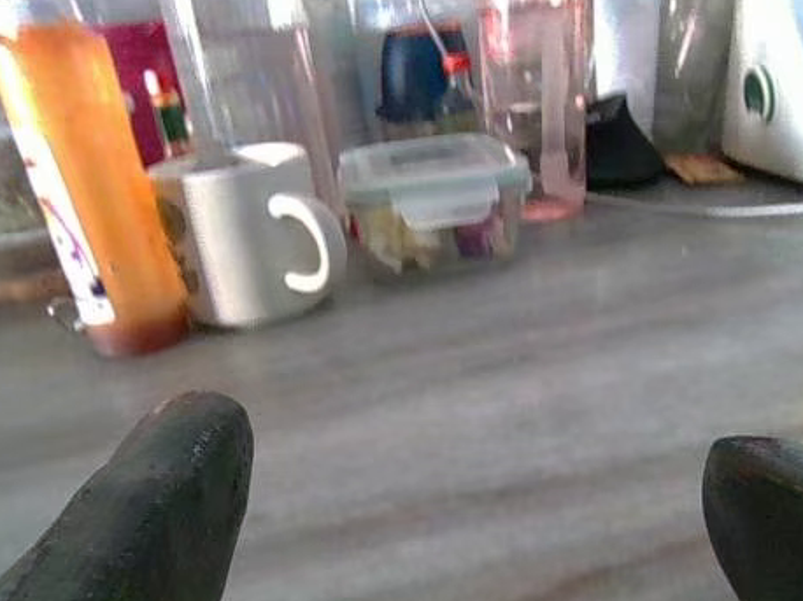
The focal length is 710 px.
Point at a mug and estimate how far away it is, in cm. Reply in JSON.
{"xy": [260, 251], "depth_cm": 36.4}
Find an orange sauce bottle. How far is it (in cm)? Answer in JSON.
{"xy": [49, 67], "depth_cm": 30.9}
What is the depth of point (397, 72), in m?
0.58
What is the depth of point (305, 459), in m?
0.26
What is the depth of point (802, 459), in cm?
8.3
